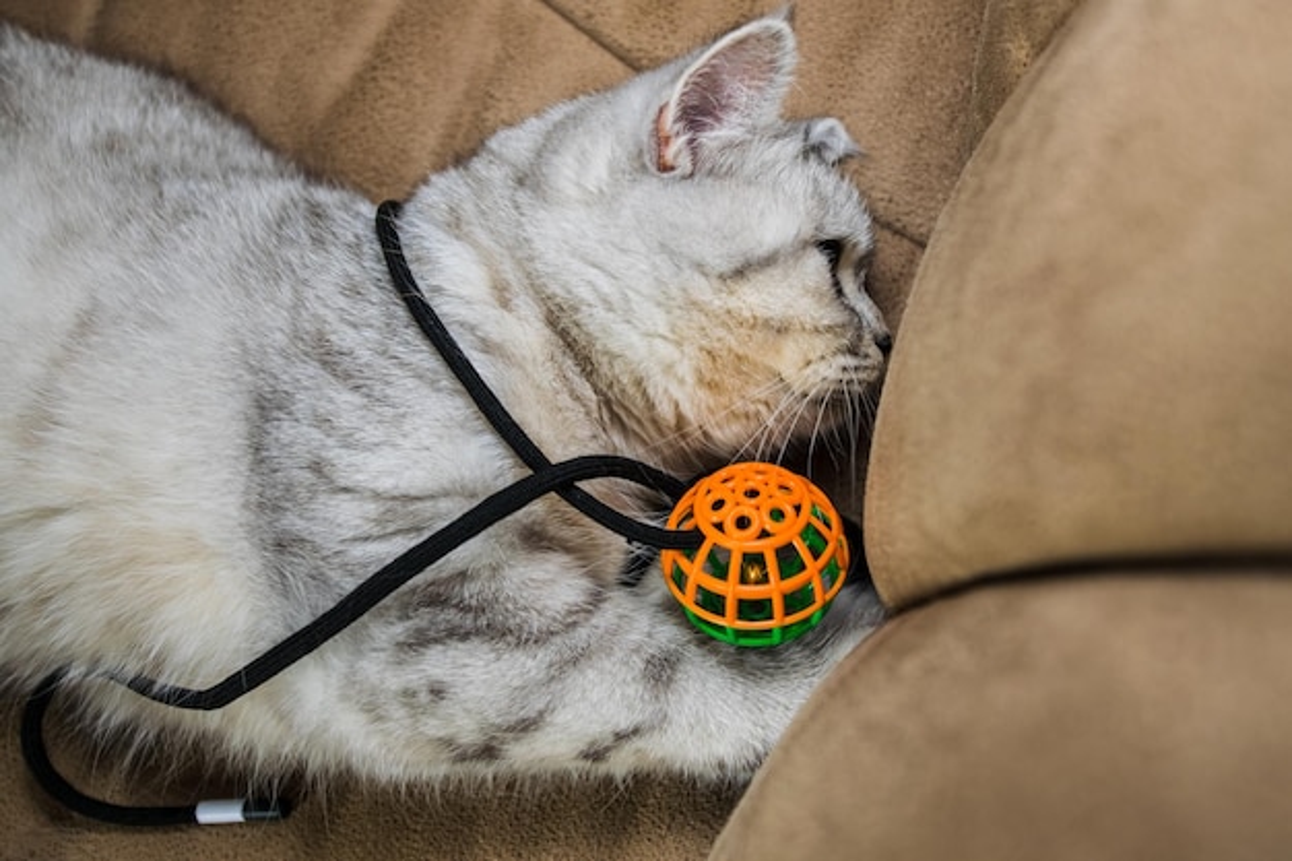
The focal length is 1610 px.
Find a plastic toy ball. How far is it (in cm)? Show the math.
Location: (756, 554)
Edge pixels: (737, 645), (774, 467)
Apparent size = √((774 − 737)² + (645 − 467)²) = 182 px
Physical size ≈ 4.1 cm
Distance = focal length × physical size ÷ apparent size = 1610 × 4.1 ÷ 182 = 36.3 cm
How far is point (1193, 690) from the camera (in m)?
0.304
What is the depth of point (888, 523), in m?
0.351
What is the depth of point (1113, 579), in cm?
32.3
